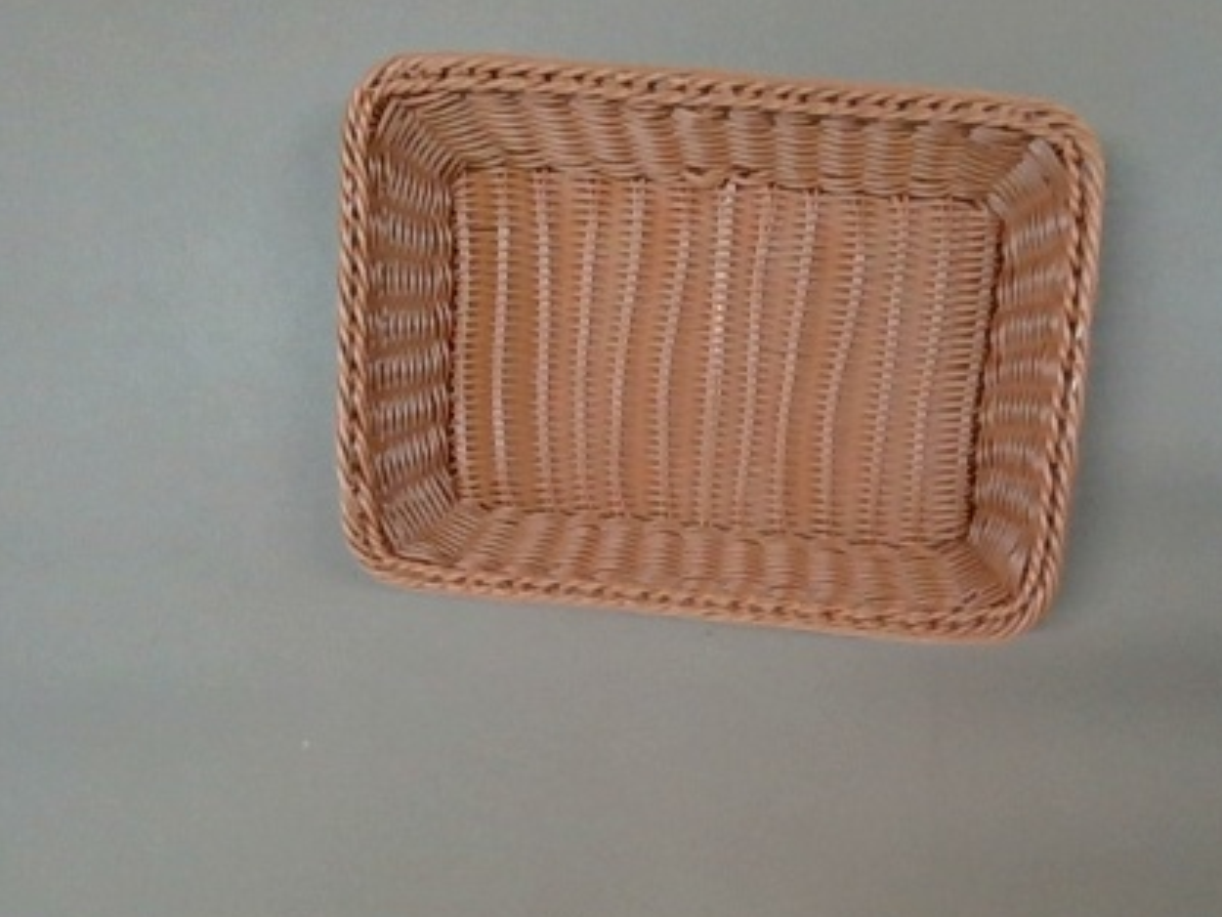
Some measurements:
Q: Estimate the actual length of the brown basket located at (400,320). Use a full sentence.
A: The span of the brown basket located at (400,320) along its longest direction is 34.3 cm.
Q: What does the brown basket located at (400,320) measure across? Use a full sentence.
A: In reality, the brown basket located at (400,320) is 24.4 cm wide.
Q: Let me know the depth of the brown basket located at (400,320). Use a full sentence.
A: Relative to the camera, the brown basket located at (400,320) sits at a depth of 55.5 cm.
